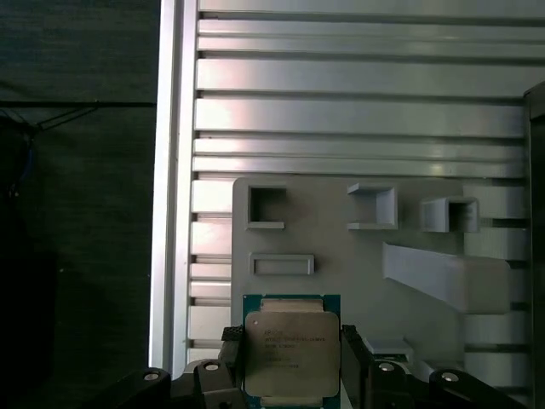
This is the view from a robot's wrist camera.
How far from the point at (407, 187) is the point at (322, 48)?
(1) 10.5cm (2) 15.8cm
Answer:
2
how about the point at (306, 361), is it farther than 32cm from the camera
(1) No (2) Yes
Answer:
1
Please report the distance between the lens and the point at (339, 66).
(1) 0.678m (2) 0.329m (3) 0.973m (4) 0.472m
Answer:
2
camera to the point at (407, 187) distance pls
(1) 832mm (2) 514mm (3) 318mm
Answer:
3
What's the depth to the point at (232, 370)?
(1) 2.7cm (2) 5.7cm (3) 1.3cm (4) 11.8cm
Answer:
4
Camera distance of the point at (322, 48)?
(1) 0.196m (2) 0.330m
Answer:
2
